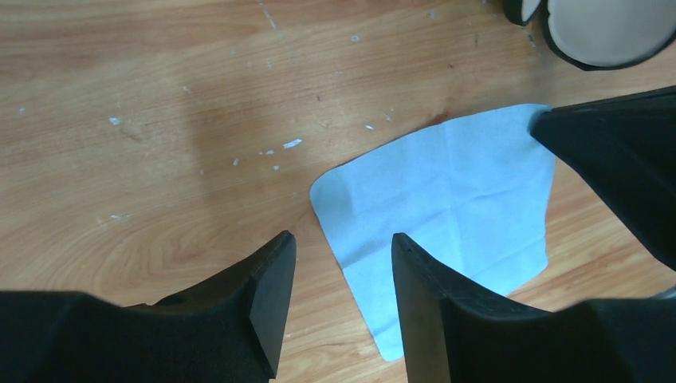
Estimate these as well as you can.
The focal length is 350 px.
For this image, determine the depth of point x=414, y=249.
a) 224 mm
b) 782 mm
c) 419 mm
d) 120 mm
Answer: d) 120 mm
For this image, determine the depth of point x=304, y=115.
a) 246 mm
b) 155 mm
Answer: b) 155 mm
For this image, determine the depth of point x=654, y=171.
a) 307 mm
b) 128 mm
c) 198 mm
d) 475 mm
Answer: b) 128 mm
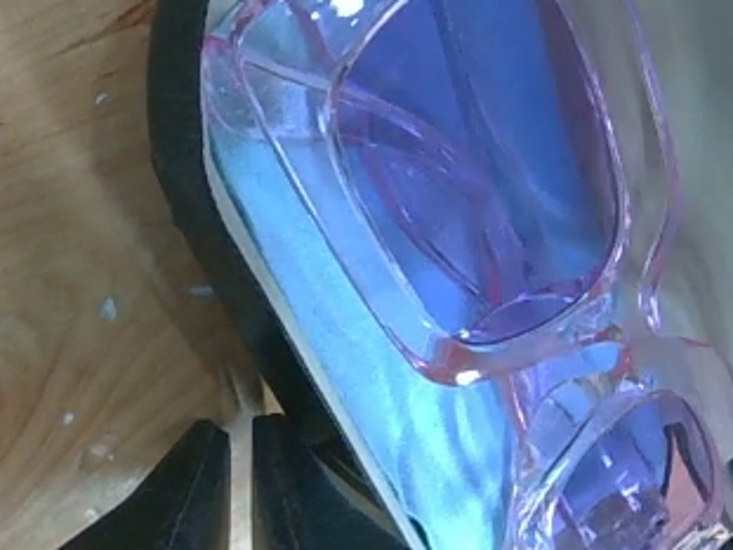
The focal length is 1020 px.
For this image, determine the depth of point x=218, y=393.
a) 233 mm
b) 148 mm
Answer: b) 148 mm
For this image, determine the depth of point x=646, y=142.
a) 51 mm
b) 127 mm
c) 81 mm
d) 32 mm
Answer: b) 127 mm
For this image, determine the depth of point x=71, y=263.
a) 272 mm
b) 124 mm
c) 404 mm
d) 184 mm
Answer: b) 124 mm
